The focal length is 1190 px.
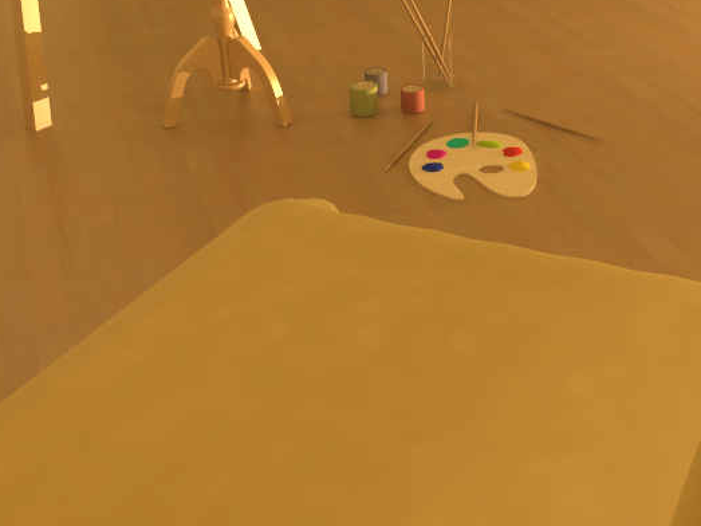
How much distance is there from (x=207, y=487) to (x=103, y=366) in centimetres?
25

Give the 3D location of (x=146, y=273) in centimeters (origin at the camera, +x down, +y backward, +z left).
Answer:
(2, -237, 41)

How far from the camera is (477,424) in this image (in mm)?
1171

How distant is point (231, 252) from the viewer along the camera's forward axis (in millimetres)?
1512

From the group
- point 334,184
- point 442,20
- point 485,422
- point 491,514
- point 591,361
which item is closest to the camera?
point 491,514

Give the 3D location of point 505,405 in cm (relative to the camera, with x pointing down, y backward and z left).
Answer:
(14, -120, -16)

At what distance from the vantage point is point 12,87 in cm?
338

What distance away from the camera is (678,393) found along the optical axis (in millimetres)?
1200

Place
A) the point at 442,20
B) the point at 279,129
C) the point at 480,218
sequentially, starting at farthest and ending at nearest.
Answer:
the point at 442,20
the point at 279,129
the point at 480,218

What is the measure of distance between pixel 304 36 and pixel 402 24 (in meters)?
0.31

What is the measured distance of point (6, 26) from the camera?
393cm

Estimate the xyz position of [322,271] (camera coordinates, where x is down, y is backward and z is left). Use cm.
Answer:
(1, -146, 3)

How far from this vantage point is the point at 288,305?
4.57 ft

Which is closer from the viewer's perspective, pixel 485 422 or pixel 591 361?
pixel 485 422

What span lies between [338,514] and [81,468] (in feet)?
0.85

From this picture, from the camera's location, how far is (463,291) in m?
1.39

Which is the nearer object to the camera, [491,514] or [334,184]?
[491,514]

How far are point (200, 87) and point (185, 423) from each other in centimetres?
220

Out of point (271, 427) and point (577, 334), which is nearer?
point (271, 427)

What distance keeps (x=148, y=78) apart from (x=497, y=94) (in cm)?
101

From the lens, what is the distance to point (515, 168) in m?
2.68

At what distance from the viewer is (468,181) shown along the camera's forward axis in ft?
8.72

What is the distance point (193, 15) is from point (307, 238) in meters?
2.54
